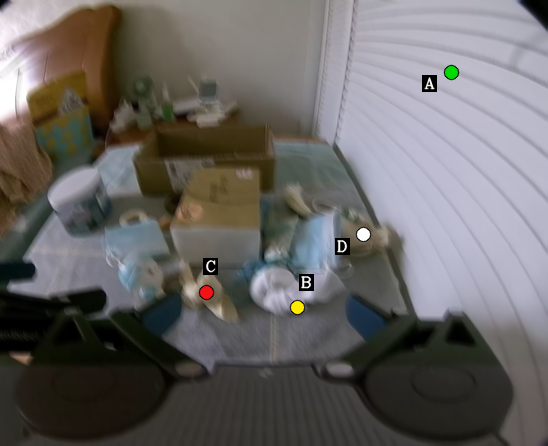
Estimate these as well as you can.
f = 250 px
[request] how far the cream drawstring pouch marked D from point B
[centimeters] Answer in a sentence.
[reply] It comes to 12.7 centimeters.
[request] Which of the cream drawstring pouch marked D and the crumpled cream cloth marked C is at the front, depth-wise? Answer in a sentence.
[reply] The crumpled cream cloth is the nearer one.
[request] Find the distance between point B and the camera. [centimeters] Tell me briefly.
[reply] Looks like 23.0 centimeters.
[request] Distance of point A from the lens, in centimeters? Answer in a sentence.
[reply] Point A sits about 16.4 centimeters away.
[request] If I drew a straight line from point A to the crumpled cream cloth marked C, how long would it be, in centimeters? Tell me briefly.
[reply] Roughly 33.0 centimeters.
